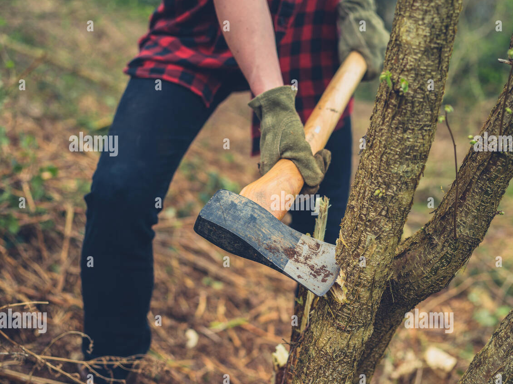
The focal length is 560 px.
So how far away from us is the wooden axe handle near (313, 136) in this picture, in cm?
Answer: Estimated at 96.1cm.
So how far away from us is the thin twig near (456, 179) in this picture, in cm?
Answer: Estimated at 78.7cm.
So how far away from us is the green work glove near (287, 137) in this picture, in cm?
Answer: Estimated at 90.6cm.
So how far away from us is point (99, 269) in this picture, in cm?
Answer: Estimated at 94.9cm.
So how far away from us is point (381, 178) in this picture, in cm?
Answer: Estimated at 75.8cm.
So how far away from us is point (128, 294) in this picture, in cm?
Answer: Estimated at 97.1cm.
